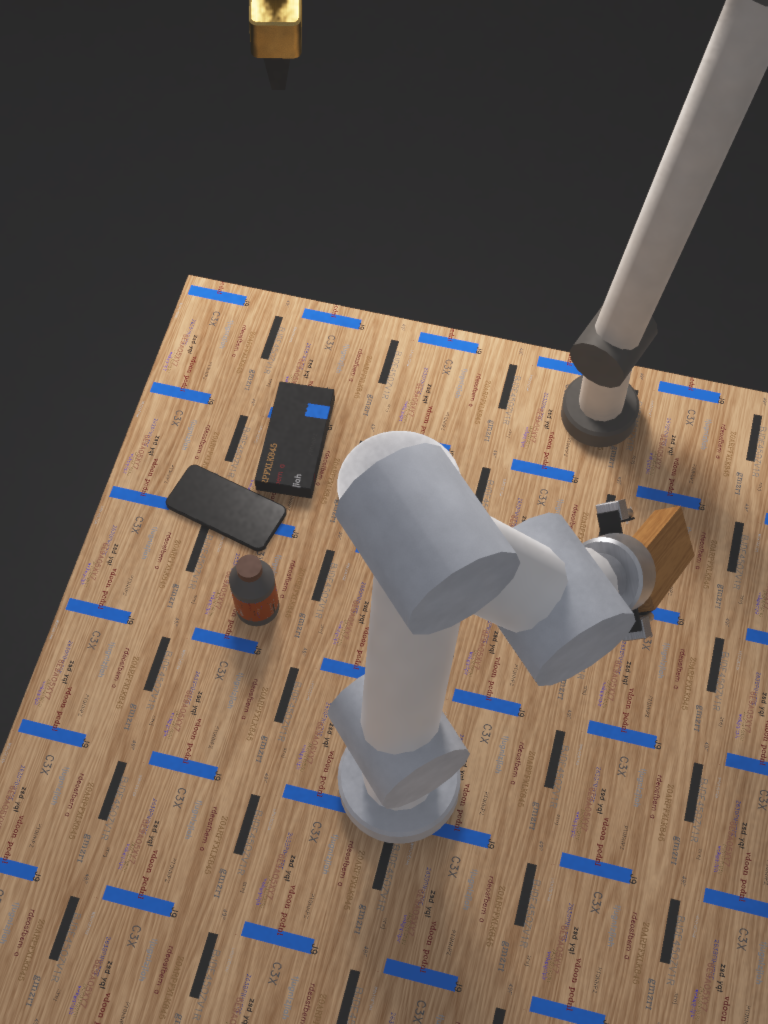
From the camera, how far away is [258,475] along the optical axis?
1956 mm

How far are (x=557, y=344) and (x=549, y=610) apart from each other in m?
1.659

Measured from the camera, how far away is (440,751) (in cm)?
157.4

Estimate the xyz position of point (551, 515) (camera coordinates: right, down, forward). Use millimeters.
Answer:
(152, 3, 1393)

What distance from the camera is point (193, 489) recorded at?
1.969 meters

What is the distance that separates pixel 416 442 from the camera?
1991mm

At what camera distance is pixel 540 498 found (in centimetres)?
196.4

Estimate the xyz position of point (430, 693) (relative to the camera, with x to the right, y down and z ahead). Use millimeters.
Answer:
(44, 172, 1454)

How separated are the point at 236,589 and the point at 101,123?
1.715 meters

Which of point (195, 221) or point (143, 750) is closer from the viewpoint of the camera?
point (143, 750)

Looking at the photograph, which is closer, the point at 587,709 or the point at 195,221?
the point at 587,709

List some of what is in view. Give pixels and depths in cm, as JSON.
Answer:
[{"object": "box", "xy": [295, 440], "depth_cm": 197.9}, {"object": "phone", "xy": [226, 507], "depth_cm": 195.6}]

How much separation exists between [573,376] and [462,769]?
568mm

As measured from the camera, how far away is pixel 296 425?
6.529ft

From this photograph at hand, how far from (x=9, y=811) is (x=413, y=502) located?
0.806 metres

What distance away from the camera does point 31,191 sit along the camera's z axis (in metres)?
3.132

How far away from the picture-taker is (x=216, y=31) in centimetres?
333.1

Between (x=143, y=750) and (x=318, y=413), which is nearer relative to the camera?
(x=143, y=750)
